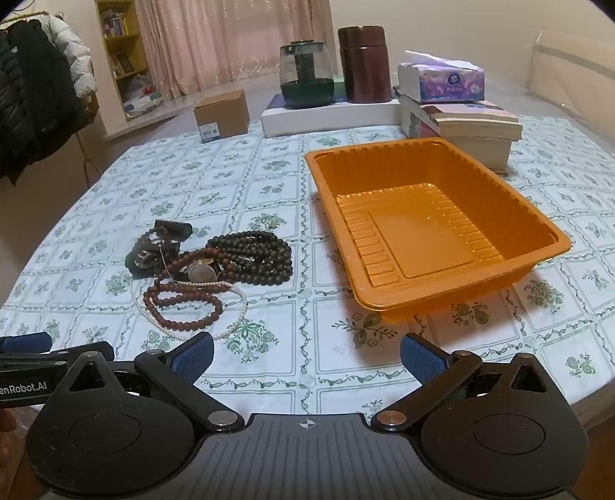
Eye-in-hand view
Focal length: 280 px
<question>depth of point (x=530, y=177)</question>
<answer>385 millimeters</answer>
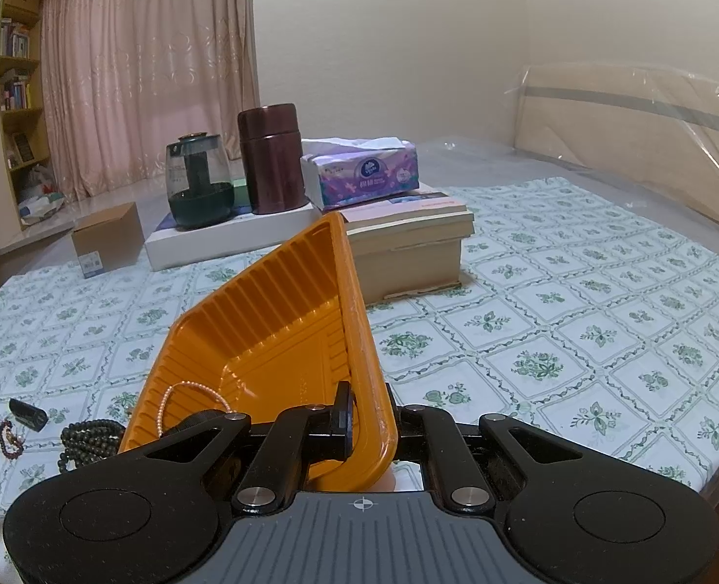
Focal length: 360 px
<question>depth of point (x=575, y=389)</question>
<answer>281 millimeters</answer>
